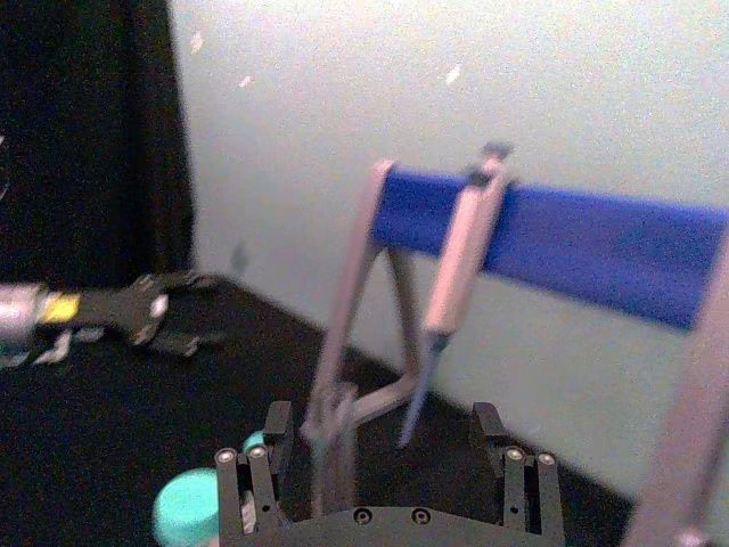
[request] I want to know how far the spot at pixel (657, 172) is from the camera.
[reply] around 344 mm
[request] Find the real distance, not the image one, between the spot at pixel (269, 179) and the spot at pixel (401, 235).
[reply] around 435 mm
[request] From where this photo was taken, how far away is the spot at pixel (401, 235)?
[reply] around 389 mm
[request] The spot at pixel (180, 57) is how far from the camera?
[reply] around 923 mm
